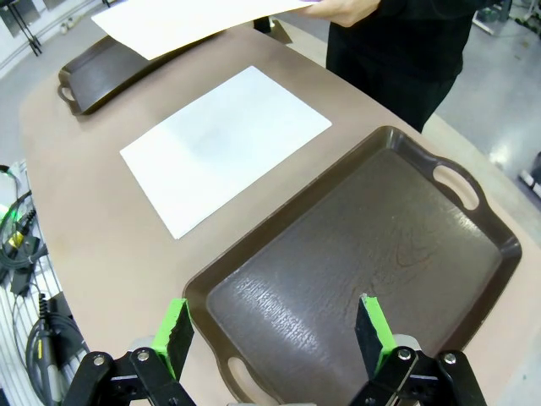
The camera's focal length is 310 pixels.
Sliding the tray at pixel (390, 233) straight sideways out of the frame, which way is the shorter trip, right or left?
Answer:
Right.
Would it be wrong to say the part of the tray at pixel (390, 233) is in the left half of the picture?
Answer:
Yes.
